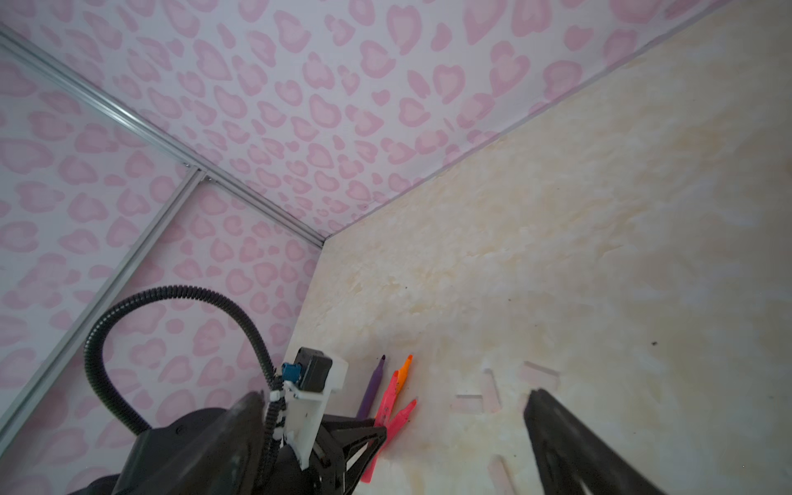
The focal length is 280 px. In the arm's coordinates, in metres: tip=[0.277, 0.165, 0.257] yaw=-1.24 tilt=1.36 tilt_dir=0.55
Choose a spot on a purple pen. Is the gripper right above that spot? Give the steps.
Purple pen: at (375, 380)
Where the gripper would land: (615, 484)
Offset right in the picture ≈ -0.265 m
Offset up in the picture ≈ 0.147 m
Picture right, in the arm's axes = (cos(yaw), sin(yaw)) = (cos(-1.24), sin(-1.24)) = (0.325, -0.946)
Picture up, in the arm's axes = (-sin(yaw), cos(yaw)) = (0.946, 0.325)
Move = offset right × picture right + offset up × picture up = -0.265 × (0.325, -0.946) + 0.147 × (0.946, 0.325) = (0.053, 0.298) m
Goal = tip + move = (0.277, 0.165) + (0.053, 0.298) = (0.330, 0.463) m
Distance to move = √(0.053² + 0.298²) = 0.303 m
Lined up (within 0.02 m)? 0.303 ≥ 0.02, so no
